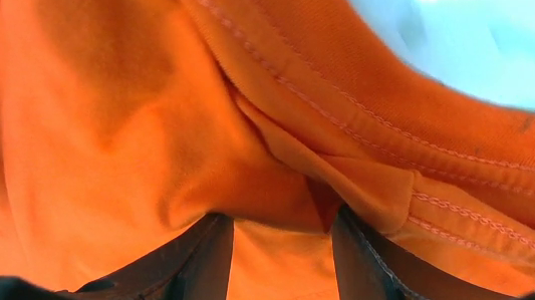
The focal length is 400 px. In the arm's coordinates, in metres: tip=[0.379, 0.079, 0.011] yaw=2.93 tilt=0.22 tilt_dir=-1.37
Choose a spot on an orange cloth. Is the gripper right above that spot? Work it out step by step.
Orange cloth: at (160, 73)
Going straight down, the gripper lands at: (281, 213)
Gap right in the image: about -0.036 m
Gap up in the image: about 0.055 m
Image right, in the arm's axes = (cos(yaw), sin(yaw)) = (cos(2.93), sin(2.93)) = (-0.978, 0.210)
Image up, in the arm's axes = (-sin(yaw), cos(yaw)) = (-0.210, -0.978)
Move = gap right * image right + gap up * image up = -0.036 * (-0.978, 0.210) + 0.055 * (-0.210, -0.978) = (0.024, -0.061) m
Goal = tip + move = (0.379, 0.079) + (0.024, -0.061) = (0.403, 0.018) m
Distance to move = sqrt(0.024^2 + (-0.061)^2) = 0.066 m
Lined up (within 0.02 m)? 0.066 >= 0.02, so no
